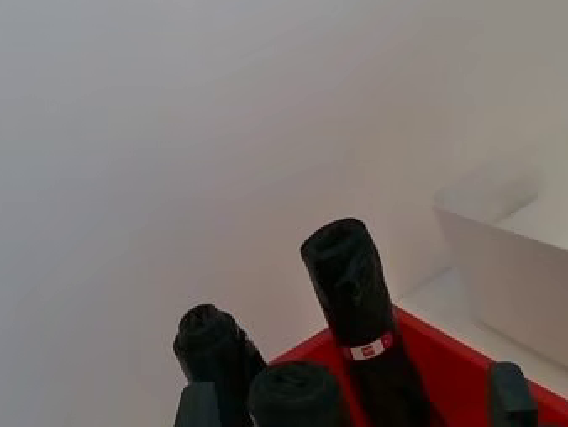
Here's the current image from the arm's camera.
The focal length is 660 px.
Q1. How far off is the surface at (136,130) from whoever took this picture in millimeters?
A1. 489

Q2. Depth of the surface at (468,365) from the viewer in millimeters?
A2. 414

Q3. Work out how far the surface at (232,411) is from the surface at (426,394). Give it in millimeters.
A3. 152

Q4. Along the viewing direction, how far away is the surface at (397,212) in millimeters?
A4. 609

